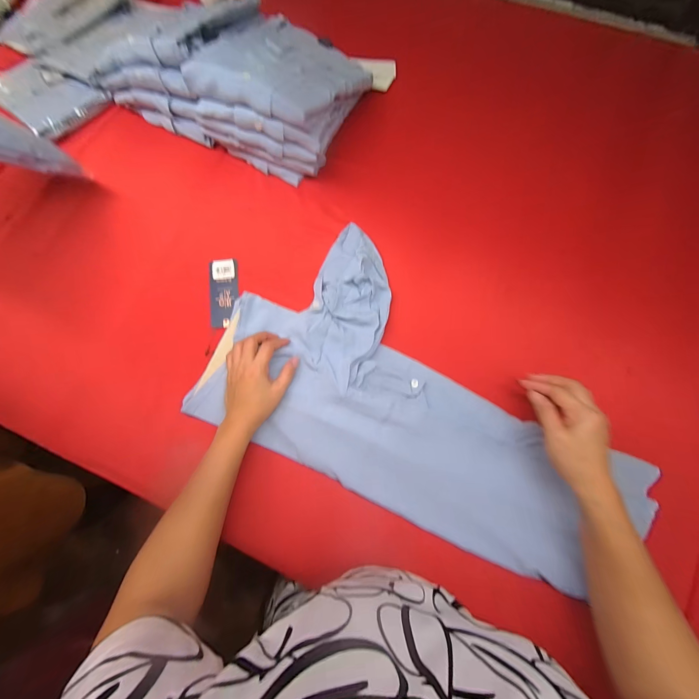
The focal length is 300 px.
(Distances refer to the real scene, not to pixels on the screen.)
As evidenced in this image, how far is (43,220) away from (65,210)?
0.149 ft

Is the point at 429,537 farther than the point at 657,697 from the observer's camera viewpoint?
Yes

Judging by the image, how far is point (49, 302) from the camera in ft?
1.630

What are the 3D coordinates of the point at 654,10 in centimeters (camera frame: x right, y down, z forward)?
(80.8, -89.8, 78.7)

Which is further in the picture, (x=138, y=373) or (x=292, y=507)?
(x=138, y=373)

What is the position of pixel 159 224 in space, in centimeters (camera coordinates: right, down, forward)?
(-34.7, -22.8, 54.2)

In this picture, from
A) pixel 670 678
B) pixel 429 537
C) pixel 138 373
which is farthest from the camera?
pixel 138 373

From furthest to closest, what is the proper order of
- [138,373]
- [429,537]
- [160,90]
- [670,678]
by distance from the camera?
1. [160,90]
2. [138,373]
3. [429,537]
4. [670,678]

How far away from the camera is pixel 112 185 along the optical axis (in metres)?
0.562

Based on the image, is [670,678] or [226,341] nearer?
[670,678]

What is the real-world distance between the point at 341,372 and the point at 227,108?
443 millimetres

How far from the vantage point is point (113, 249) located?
1.746ft

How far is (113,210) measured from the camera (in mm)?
553

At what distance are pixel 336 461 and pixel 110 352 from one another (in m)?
0.394

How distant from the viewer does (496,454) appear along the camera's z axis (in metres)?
0.402

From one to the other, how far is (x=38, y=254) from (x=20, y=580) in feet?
2.010

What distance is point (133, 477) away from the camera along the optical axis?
437 mm

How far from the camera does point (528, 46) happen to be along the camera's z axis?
0.731 meters

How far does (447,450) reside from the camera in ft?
1.341

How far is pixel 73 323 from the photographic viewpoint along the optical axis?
48.1 cm

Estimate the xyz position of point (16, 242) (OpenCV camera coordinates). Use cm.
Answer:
(-61.5, -19.8, 54.7)

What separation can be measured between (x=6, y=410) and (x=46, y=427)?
64 mm

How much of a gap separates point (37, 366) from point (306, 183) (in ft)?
1.721
